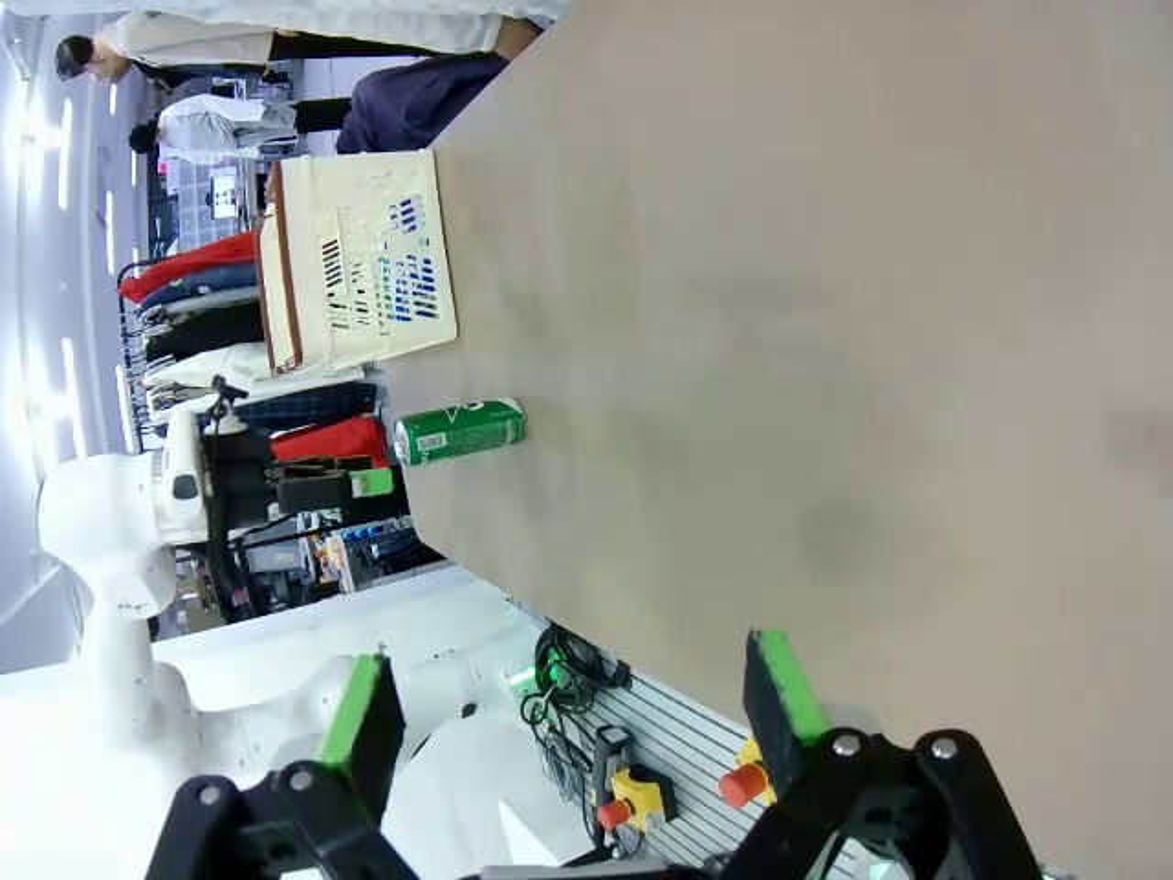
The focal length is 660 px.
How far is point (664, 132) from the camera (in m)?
0.420
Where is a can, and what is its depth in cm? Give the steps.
Position in the image: (460, 431)
Opposite edges: (395, 444), (525, 418)
Apparent size = sqrt((525 - 395)^2 + (444 - 418)^2) = 133 px
Real size ≈ 13.7 cm
Distance = focal length * real size / apparent size = 660 * 13.7 / 133 = 68.0 cm
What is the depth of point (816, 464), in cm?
37.4
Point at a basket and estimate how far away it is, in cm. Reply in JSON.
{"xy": [358, 275], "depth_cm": 73.2}
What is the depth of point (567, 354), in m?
0.596
